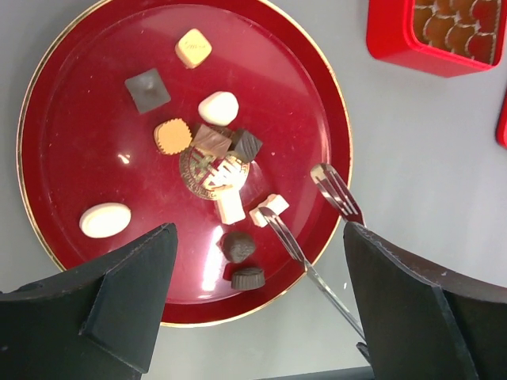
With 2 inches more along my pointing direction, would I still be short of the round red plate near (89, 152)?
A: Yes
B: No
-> A
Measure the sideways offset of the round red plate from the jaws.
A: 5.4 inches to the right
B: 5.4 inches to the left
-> B
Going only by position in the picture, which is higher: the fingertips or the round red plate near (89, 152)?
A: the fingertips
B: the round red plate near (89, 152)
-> B
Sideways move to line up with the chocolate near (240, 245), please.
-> 0.7 inches to the left
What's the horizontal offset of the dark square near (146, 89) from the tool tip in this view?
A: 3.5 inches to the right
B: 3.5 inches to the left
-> B
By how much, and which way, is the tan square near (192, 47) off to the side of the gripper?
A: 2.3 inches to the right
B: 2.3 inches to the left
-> B
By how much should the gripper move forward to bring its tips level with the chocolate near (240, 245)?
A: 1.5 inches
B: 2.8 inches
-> B
